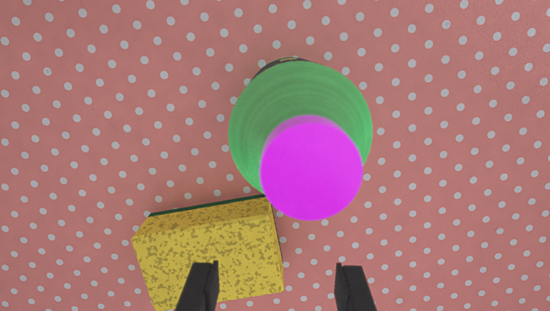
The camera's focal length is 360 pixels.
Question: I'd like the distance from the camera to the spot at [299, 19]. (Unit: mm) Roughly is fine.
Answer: It's about 236 mm away.

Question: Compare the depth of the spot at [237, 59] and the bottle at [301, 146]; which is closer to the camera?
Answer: The bottle at [301, 146], I think.

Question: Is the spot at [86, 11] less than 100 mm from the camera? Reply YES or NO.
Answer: NO

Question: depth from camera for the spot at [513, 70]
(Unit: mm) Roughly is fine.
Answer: Maybe 245 mm.

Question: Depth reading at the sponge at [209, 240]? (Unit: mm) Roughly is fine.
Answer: Somewhere near 239 mm.

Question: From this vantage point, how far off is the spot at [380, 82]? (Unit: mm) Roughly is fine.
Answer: Close to 248 mm.

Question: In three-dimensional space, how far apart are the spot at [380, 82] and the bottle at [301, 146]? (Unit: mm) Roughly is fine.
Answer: That's roughly 167 mm.

